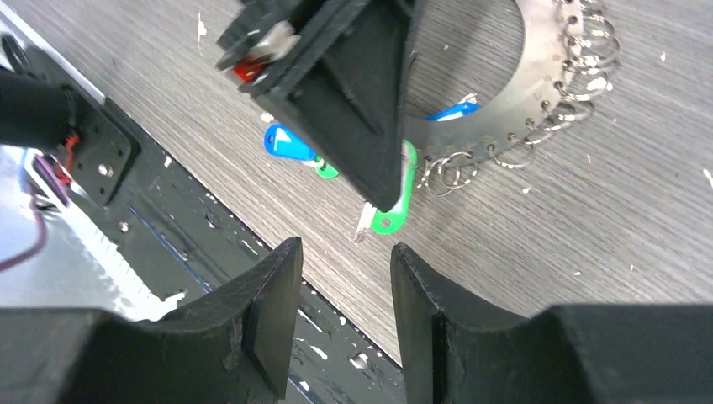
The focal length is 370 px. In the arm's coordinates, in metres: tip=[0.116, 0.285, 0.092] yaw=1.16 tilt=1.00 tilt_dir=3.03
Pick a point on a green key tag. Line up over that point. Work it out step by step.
Green key tag: at (389, 220)
Where the gripper would land: (402, 242)
Error right in the picture ≈ 0.006 m (measured in the arm's xy plane; from this camera angle, the point appears left of the landing spot)
Error up in the picture ≈ 0.012 m
Picture right, in the arm's axes = (cos(yaw), sin(yaw)) = (cos(1.16), sin(1.16)) = (0.399, 0.917)
Picture up, in the arm's axes = (-sin(yaw), cos(yaw)) = (-0.917, 0.399)
Move = error right × picture right + error up × picture up = 0.006 × (0.399, 0.917) + 0.012 × (-0.917, 0.399) = (-0.009, 0.010) m
Goal = tip + move = (0.116, 0.285) + (-0.009, 0.010) = (0.107, 0.295) m
Distance to move = √((-0.009)² + 0.010²) = 0.013 m
Lined up already (within 0.02 m)? 0.013 < 0.02, so yes
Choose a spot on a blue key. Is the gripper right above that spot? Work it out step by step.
Blue key: at (286, 146)
Where the gripper would land: (402, 242)
Error right in the picture ≈ -0.078 m
Error up in the picture ≈ 0.063 m
Picture right, in the arm's axes = (cos(yaw), sin(yaw)) = (cos(1.16), sin(1.16)) = (0.399, 0.917)
Picture up, in the arm's axes = (-sin(yaw), cos(yaw)) = (-0.917, 0.399)
Move = error right × picture right + error up × picture up = -0.078 × (0.399, 0.917) + 0.063 × (-0.917, 0.399) = (-0.089, -0.046) m
Goal = tip + move = (0.116, 0.285) + (-0.089, -0.046) = (0.027, 0.239) m
Distance to move = √((-0.089)² + (-0.046)²) = 0.100 m
Lined up (within 0.02 m)? 0.100 ≥ 0.02, so no
